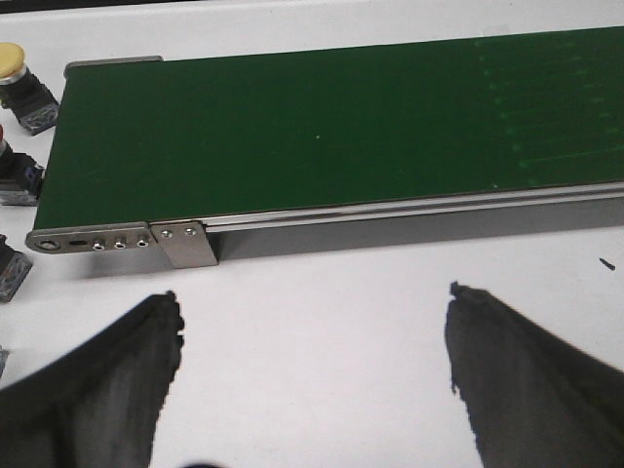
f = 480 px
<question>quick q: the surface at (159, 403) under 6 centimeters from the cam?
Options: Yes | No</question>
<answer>No</answer>
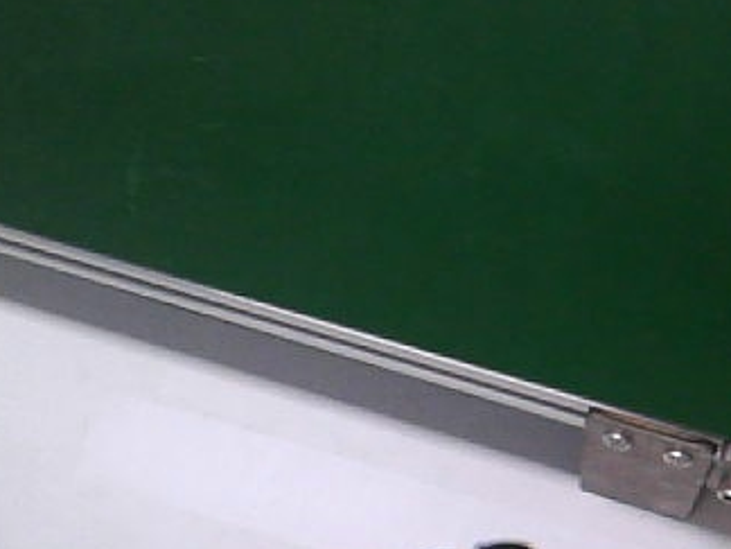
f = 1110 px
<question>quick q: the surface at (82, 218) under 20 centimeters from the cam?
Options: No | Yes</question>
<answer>No</answer>
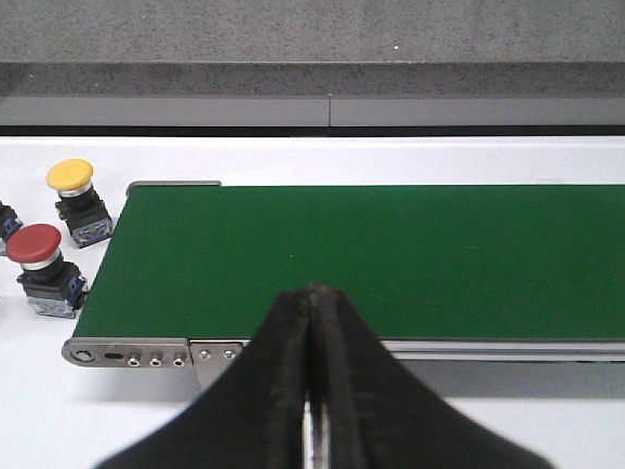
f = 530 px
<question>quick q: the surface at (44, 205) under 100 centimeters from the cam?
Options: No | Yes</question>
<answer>Yes</answer>
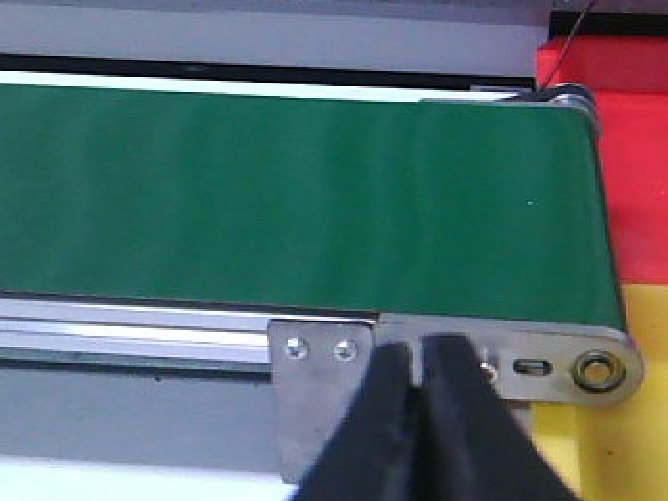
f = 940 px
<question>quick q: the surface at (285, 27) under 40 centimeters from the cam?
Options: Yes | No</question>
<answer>No</answer>
